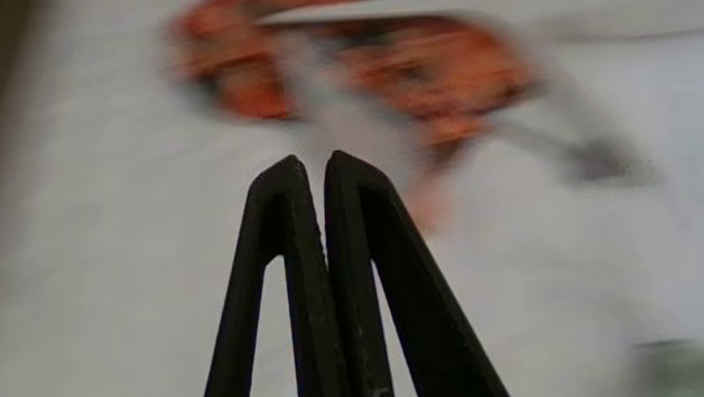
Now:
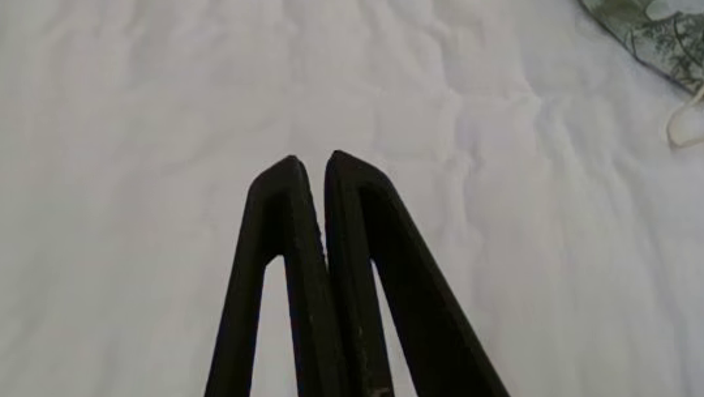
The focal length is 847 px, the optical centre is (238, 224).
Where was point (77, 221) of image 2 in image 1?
out of view
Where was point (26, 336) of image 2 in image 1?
out of view
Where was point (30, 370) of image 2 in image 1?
out of view
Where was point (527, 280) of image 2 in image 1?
out of view
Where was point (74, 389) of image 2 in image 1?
out of view
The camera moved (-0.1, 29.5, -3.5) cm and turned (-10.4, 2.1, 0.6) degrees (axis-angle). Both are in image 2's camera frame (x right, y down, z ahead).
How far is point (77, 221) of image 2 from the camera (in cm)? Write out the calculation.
Same point in image 1: out of view, so can't triangulate
Depth ≈ 60.4 cm
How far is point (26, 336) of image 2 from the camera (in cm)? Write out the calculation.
Same point in image 1: out of view, so can't triangulate
Depth ≈ 53.8 cm
